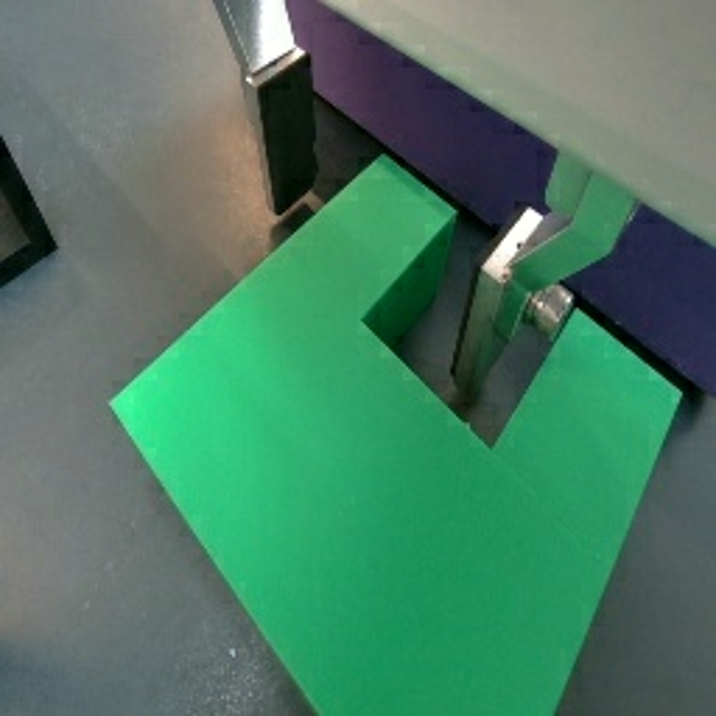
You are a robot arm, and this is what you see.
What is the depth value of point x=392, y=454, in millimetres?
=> 101
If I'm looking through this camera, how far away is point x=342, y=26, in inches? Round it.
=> 7
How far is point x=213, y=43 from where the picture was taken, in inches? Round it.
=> 9
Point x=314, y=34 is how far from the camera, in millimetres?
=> 191
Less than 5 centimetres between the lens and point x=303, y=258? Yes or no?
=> no
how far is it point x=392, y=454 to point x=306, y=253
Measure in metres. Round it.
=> 0.05
